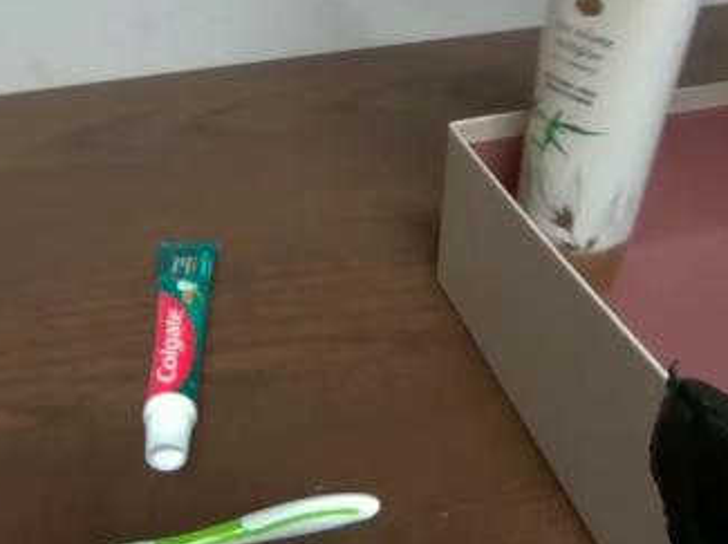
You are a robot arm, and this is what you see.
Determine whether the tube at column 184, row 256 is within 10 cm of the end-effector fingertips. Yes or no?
No.

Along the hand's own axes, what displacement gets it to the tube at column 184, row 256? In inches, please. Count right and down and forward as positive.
-2.3, 5.6, 10.0

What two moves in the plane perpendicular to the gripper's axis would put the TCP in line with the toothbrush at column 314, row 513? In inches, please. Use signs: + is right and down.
0.3, 6.1

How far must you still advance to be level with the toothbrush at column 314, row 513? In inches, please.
4.2

